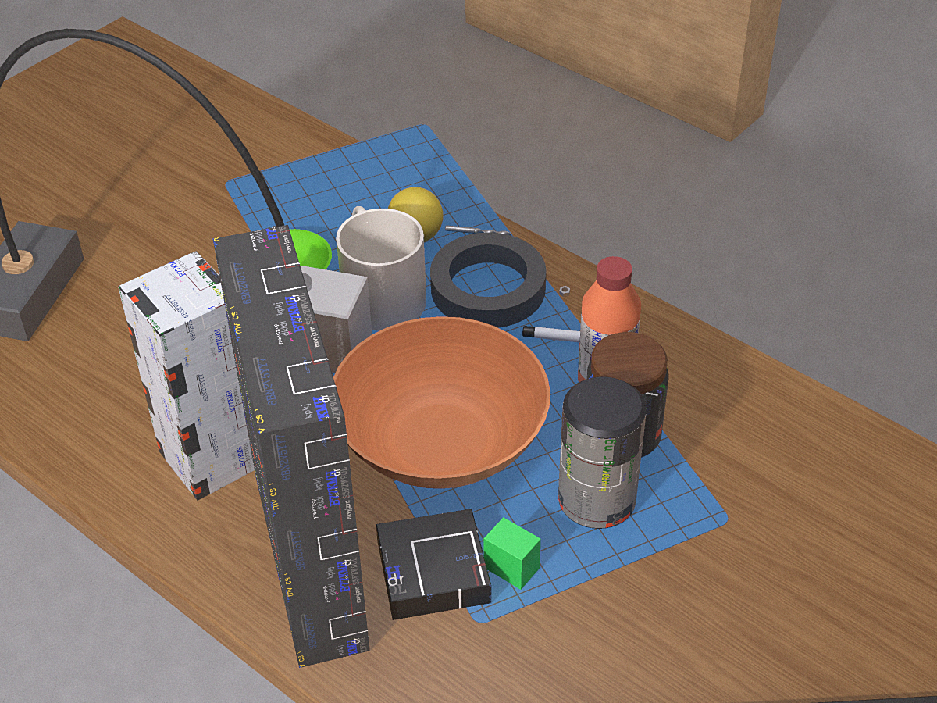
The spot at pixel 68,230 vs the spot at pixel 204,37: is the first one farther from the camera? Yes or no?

No.

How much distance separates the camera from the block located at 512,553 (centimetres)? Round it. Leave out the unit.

114

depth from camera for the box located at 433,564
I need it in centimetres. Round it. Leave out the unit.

115

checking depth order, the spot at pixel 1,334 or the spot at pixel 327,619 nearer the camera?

spot at pixel 327,619

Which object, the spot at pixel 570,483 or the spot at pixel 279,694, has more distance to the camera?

spot at pixel 279,694

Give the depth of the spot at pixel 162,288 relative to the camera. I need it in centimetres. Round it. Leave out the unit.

112

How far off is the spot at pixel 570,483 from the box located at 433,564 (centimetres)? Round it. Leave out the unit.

13

